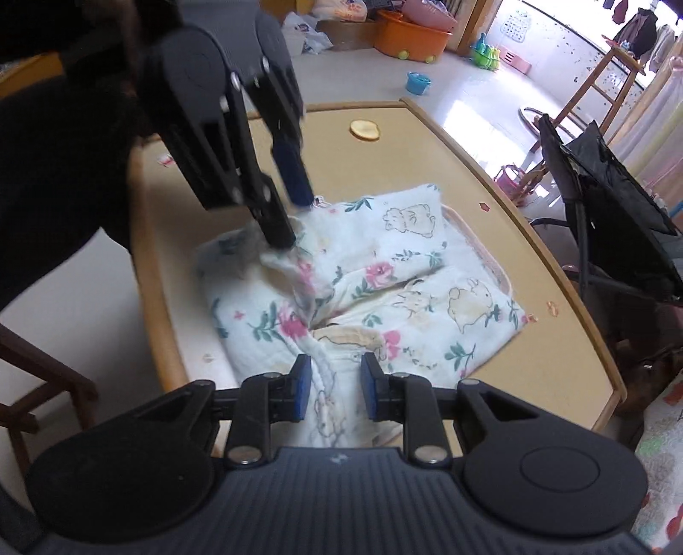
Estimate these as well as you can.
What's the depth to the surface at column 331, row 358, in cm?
17.8 cm

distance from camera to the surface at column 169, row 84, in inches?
3.5 in

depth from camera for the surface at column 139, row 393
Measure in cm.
58.2 cm

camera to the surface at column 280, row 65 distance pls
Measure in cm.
16.4 cm

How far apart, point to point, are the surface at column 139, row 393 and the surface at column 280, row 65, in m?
0.697 m

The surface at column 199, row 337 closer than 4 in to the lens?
nope

